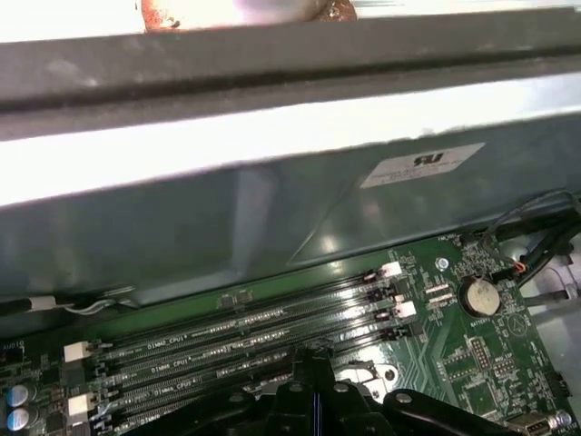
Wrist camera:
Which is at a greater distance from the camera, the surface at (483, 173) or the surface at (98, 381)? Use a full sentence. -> Between the surface at (483, 173) and the surface at (98, 381), the object deeper in the scene is the surface at (98, 381).
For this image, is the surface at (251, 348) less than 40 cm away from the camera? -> Yep
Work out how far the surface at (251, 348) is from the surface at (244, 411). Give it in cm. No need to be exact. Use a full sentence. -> distance from the surface at (251, 348) to the surface at (244, 411) is roughly 8 cm
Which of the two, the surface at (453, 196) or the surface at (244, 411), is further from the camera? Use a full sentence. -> As for the surface at (453, 196) and the surface at (244, 411), the farther away is the surface at (453, 196).
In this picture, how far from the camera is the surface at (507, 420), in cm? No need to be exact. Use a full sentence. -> The surface at (507, 420) has a depth from the camera of 19 cm.
